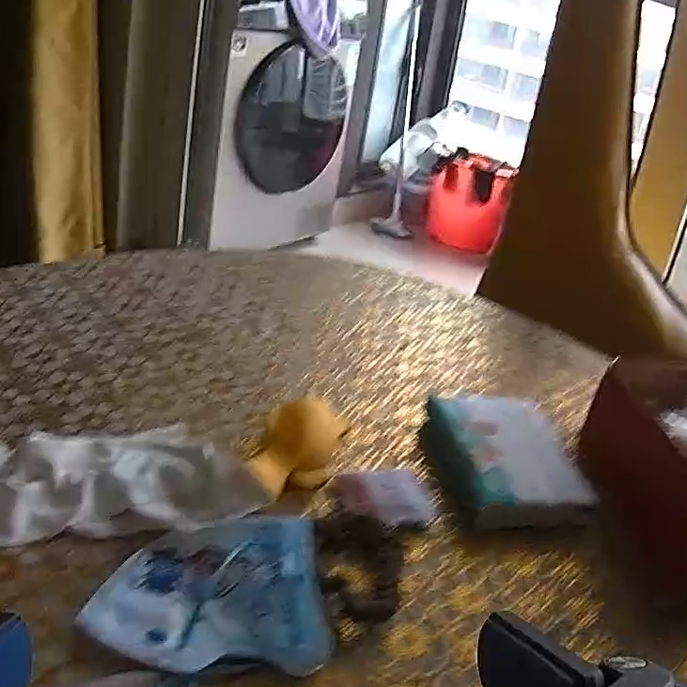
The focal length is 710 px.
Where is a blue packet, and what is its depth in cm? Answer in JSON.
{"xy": [234, 590], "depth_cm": 33.4}
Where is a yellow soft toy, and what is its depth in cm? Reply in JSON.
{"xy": [302, 438], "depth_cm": 40.9}
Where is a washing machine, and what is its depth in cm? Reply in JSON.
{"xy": [271, 111], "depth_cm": 180.7}
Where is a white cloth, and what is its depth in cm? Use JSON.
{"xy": [150, 480], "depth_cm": 38.7}
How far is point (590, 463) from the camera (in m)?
0.475
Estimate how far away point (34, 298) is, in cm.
57.5
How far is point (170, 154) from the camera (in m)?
1.578
